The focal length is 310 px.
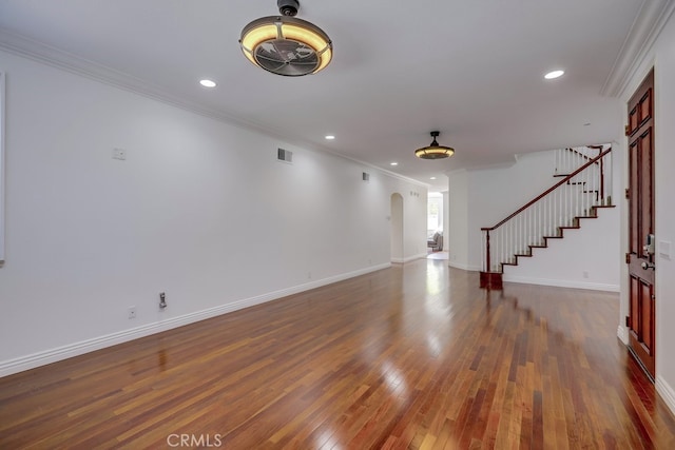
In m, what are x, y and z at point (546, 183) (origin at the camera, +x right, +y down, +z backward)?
(4.66, -0.92, -7.00)

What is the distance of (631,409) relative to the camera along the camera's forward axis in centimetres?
212

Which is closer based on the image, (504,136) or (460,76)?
(460,76)

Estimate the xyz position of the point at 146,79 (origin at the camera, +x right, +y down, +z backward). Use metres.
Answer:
(-1.98, -1.51, -3.25)

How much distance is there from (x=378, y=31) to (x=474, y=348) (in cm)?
303

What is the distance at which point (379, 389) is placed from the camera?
93.9 inches

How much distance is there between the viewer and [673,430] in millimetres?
1920

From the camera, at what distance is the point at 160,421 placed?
202cm

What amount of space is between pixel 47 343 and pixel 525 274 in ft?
24.9

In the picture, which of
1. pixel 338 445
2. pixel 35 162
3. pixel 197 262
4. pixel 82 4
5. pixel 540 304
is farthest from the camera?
pixel 540 304

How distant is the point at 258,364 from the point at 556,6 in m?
3.59

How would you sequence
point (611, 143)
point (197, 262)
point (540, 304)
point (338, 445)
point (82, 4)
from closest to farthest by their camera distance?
1. point (338, 445)
2. point (82, 4)
3. point (197, 262)
4. point (540, 304)
5. point (611, 143)

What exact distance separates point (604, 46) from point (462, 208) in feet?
19.7

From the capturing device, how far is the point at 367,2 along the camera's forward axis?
6.93 feet

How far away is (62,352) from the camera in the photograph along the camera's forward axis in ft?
9.47

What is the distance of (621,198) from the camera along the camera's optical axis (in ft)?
11.1

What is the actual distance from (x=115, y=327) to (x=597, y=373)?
4526mm

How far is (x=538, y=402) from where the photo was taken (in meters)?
2.21

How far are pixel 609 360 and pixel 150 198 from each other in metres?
4.88

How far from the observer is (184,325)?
3.85 meters

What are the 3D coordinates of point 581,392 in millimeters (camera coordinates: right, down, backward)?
(1814, 1246, -2334)

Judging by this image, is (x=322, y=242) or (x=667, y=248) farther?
(x=322, y=242)
